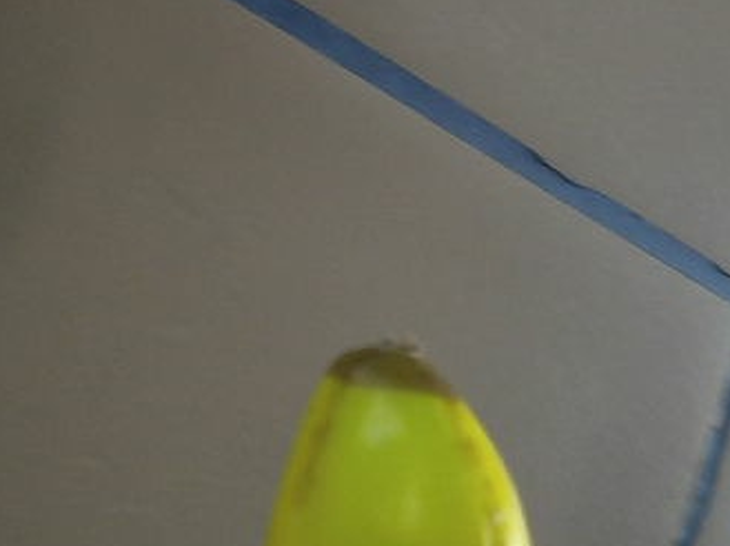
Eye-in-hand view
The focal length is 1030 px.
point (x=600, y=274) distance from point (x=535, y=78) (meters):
0.072
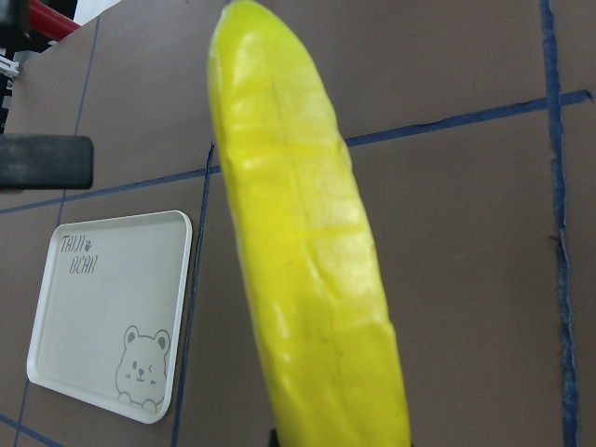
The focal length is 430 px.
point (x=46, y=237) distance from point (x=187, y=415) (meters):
0.517
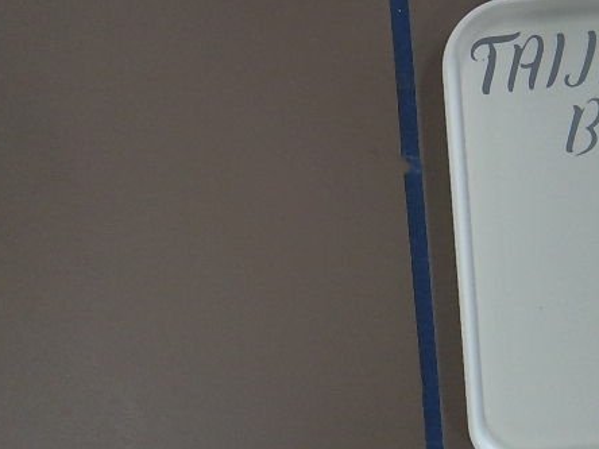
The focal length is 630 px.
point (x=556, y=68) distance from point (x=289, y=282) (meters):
0.189
